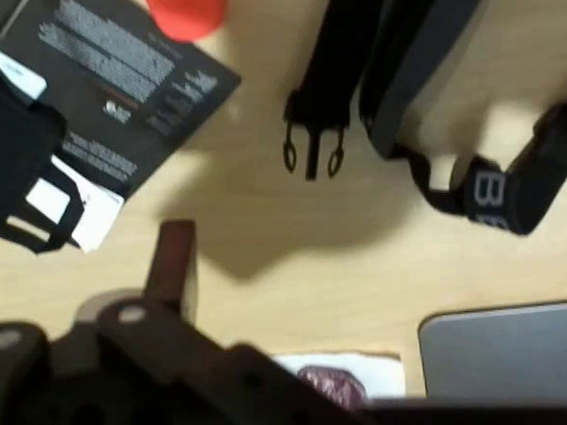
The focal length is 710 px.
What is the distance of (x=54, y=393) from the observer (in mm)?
110

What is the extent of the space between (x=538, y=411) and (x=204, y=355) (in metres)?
0.05

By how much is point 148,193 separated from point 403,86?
16.6 cm

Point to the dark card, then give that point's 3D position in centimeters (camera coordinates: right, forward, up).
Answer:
[110,59], at (-8.7, 34.7, 7.7)

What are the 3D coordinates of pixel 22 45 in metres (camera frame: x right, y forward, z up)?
(-0.130, 0.344, 0.083)

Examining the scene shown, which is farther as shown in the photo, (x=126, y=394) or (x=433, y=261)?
(x=433, y=261)

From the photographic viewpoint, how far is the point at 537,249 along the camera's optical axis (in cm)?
42.6

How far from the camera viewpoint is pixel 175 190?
406 mm

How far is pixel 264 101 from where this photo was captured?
36.4cm

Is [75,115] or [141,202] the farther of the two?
[141,202]

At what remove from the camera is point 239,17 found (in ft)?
1.09

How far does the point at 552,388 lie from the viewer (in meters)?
0.51

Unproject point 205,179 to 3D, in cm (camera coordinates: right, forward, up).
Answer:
(-4.4, 40.0, 1.9)

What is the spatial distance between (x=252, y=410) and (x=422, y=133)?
0.999 feet

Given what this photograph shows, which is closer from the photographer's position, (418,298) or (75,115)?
(75,115)

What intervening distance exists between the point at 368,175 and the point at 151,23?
144 mm

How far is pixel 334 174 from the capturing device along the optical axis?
0.38 meters

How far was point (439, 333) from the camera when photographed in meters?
0.47
